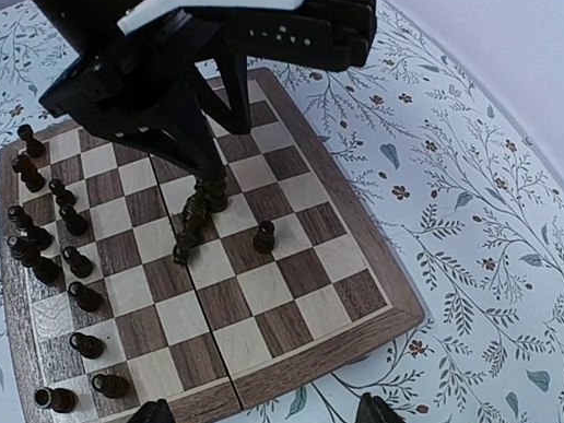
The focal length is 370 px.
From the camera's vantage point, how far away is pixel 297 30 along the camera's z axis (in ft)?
0.372

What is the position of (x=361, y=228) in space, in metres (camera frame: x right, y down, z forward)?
(0.060, 0.013, 0.280)

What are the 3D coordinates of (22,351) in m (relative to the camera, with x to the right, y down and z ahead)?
(-0.177, 0.095, 0.199)

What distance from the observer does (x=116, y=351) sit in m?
0.210

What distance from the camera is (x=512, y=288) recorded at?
11.61 inches

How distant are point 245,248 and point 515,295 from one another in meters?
0.248

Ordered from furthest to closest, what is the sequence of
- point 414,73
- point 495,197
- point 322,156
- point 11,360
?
1. point 414,73
2. point 495,197
3. point 322,156
4. point 11,360

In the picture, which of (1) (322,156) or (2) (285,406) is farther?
(1) (322,156)

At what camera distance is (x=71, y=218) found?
0.236m

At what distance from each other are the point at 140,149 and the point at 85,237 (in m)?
0.107

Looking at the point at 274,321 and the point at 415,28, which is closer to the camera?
the point at 274,321

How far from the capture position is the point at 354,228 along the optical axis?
27.9 centimetres

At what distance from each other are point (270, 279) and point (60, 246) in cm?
15.8

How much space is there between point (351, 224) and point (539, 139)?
0.350 metres

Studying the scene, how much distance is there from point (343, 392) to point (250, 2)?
0.239 metres

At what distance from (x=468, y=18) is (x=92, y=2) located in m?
0.525

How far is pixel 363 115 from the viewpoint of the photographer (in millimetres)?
383

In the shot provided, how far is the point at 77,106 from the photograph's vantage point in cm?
14.9

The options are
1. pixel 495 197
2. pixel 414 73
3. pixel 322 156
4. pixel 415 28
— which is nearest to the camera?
pixel 322 156

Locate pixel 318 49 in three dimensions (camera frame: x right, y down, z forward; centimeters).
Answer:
(1.3, -5.4, 11.8)

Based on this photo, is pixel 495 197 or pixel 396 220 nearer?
pixel 396 220

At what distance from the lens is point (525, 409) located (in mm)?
237

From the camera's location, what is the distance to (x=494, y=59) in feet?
1.465
